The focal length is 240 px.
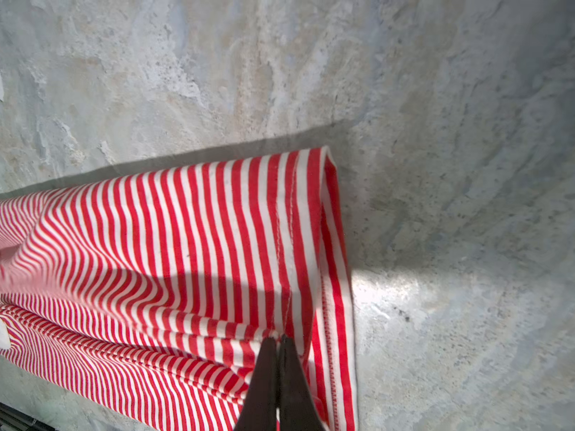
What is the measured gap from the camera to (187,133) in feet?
0.407

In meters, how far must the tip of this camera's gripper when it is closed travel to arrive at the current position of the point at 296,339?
0.016

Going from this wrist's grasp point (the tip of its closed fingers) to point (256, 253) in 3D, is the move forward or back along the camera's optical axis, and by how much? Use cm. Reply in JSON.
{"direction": "forward", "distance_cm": 2.2}

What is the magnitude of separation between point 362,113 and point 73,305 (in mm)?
254

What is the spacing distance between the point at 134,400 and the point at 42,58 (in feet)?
0.802

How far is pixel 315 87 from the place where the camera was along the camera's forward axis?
0.321 feet

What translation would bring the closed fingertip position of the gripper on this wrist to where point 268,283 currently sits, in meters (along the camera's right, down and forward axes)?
(-0.003, -0.018, 0.024)

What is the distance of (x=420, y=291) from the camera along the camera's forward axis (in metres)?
0.107

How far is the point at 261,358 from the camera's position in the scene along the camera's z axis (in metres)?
0.074

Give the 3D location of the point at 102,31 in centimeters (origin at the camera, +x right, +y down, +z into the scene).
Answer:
(-10.1, -9.4, 12.5)

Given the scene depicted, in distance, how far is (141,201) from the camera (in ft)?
0.446

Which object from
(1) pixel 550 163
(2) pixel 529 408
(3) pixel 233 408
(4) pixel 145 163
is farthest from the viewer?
(4) pixel 145 163

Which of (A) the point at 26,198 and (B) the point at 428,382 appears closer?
(B) the point at 428,382

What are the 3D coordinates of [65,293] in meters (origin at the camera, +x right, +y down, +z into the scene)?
(-0.181, 0.060, 0.188)

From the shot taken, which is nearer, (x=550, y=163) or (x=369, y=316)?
(x=550, y=163)

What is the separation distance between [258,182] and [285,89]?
3.8cm

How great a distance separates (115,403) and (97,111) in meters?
0.230

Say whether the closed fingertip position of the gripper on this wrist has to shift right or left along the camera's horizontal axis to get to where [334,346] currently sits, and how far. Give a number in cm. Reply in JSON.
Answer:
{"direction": "right", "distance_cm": 2.9}

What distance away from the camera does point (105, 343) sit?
19.7cm

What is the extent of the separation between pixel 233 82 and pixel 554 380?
17.3cm

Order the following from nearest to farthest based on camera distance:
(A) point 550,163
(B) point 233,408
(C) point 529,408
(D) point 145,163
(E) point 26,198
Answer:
(B) point 233,408 < (A) point 550,163 < (C) point 529,408 < (D) point 145,163 < (E) point 26,198

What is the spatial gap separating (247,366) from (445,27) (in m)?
0.159

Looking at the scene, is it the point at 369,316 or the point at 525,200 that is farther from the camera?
the point at 369,316

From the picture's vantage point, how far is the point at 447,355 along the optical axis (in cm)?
11.1

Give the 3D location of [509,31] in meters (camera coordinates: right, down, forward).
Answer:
(0.066, -0.052, 0.076)

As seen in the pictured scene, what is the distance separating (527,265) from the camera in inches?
3.61

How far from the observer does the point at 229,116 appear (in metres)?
0.114
